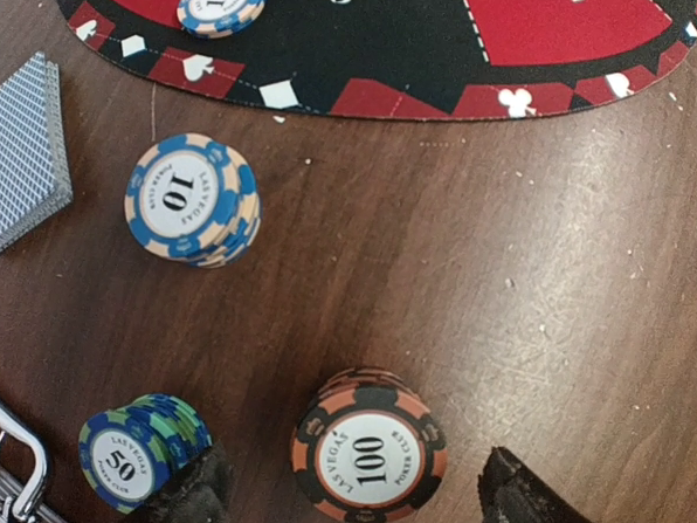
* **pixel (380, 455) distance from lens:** 9.1cm
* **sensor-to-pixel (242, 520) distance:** 12.8cm
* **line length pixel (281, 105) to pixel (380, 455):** 12.4cm
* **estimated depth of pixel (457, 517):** 12.6cm
